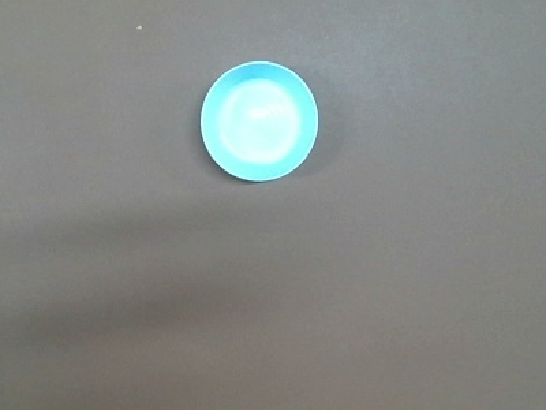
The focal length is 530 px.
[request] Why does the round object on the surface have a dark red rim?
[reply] Its rim isn't dark red; it is light blue.
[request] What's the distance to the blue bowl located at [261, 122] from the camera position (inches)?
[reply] 23.0 inches
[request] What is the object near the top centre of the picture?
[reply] A light blue bowl
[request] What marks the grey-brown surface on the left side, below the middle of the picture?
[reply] Dark, blurry shadow bands
